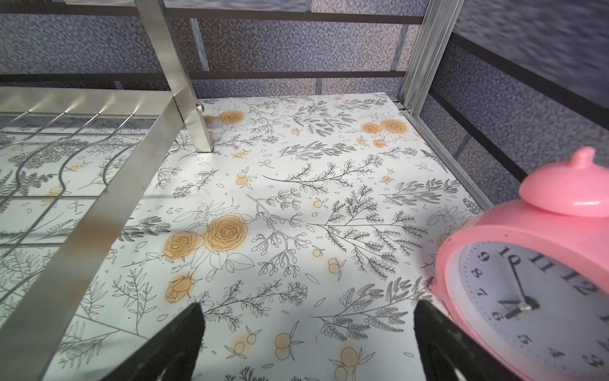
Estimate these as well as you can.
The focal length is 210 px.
Give me the fingertip distance to the pink alarm clock. [cm] Format: JSON
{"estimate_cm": 13.2}
